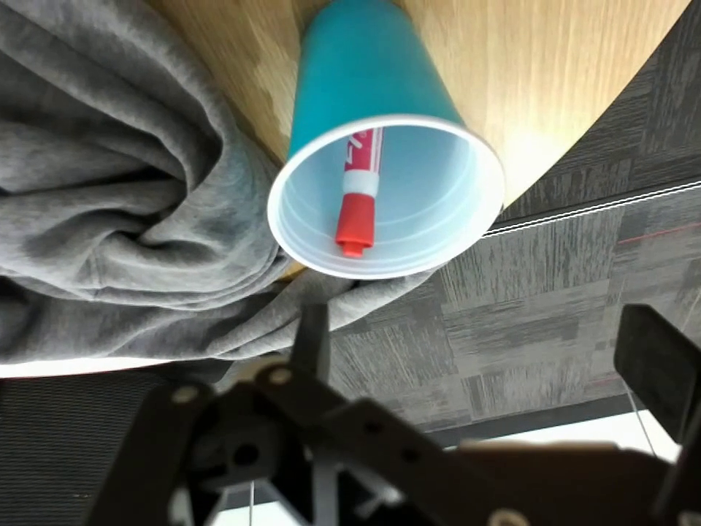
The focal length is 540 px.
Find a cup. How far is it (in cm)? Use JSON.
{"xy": [366, 81], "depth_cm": 20.1}
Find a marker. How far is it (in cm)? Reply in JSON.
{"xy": [359, 193], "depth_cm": 24.7}
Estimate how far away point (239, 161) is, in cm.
23.6
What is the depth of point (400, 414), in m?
2.843
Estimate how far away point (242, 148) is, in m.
0.239
